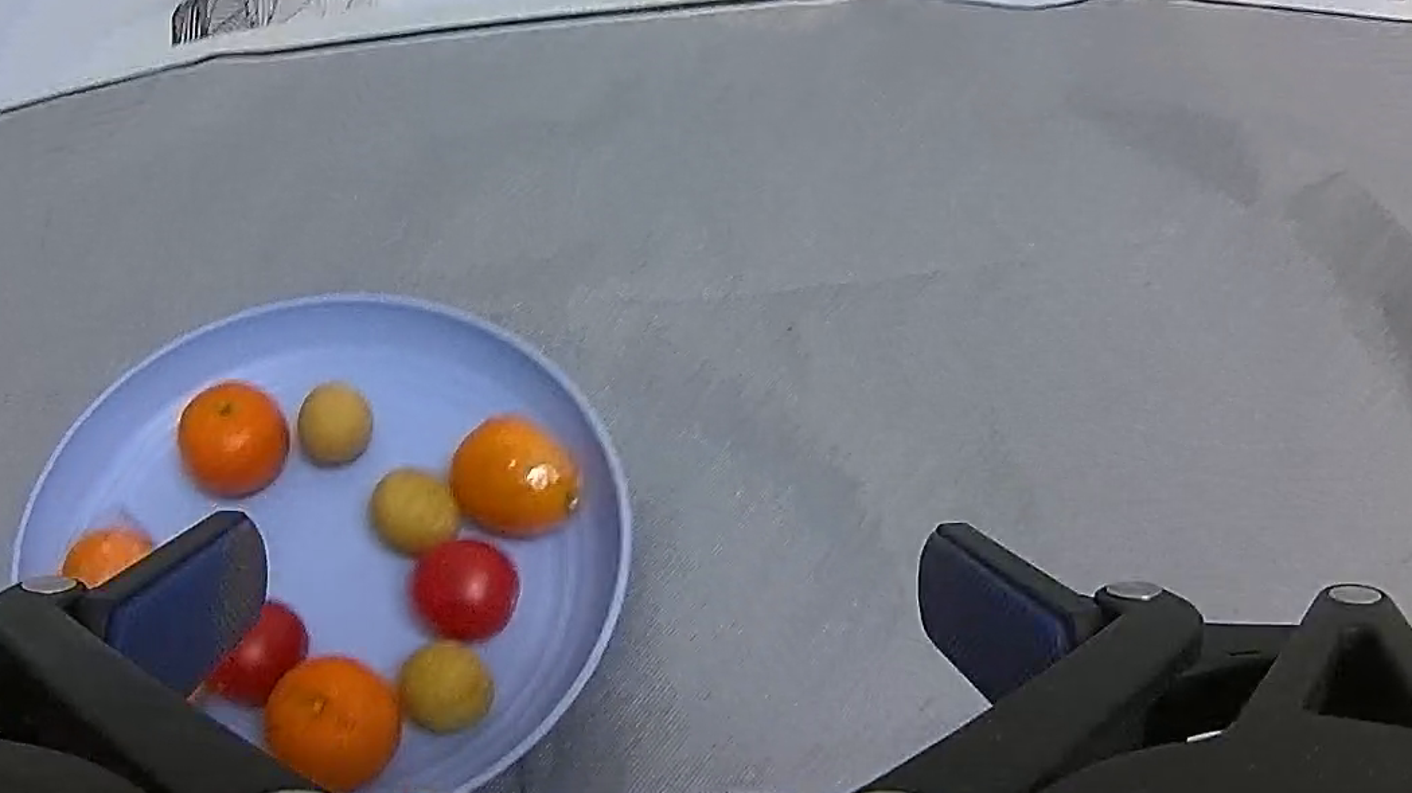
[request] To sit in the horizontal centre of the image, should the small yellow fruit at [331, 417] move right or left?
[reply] Right.
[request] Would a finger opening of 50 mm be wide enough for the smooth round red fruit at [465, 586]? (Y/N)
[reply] Y.
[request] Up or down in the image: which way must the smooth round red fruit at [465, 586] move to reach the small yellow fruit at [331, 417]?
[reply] Up.
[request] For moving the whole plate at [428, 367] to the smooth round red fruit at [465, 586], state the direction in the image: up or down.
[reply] Down.
